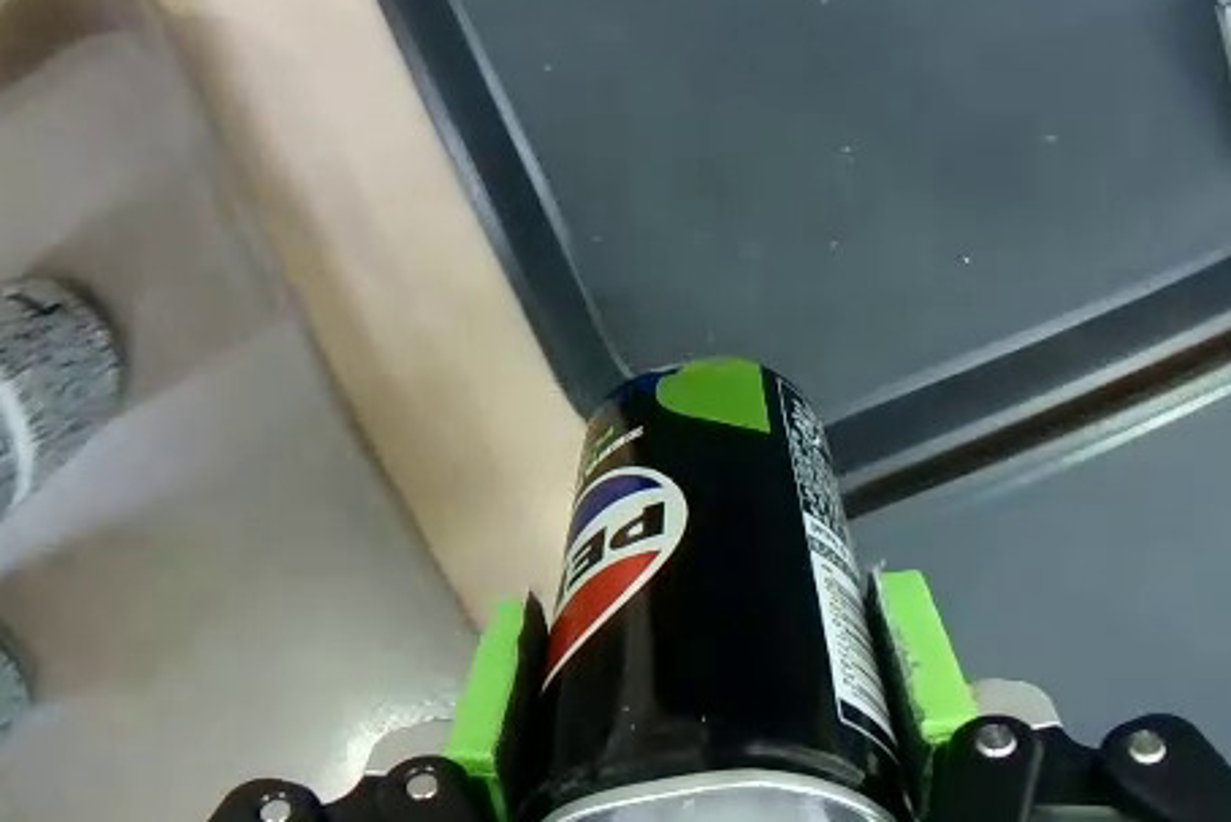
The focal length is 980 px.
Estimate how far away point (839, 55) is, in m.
0.228
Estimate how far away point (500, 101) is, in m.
0.234
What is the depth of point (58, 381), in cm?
22.1
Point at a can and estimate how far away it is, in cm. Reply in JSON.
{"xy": [711, 812], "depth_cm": 9.9}
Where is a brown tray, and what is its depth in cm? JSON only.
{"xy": [229, 603], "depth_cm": 28.7}
